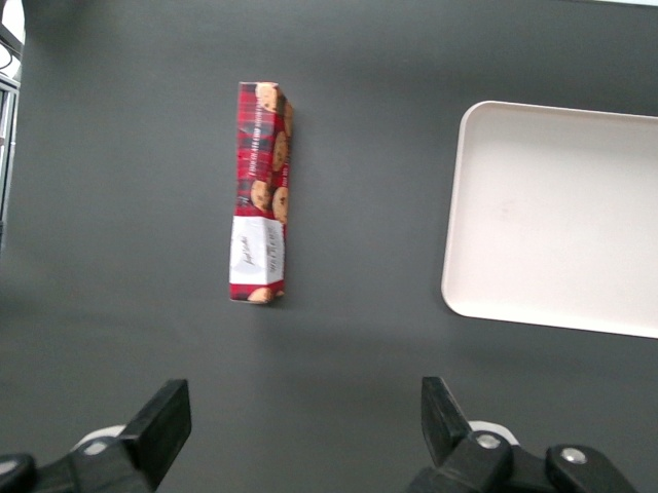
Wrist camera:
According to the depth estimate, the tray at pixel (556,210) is 47.8 centimetres from the camera.
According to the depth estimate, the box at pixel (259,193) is 40.2 centimetres from the camera.
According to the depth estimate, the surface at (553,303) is 48.1 centimetres from the camera.
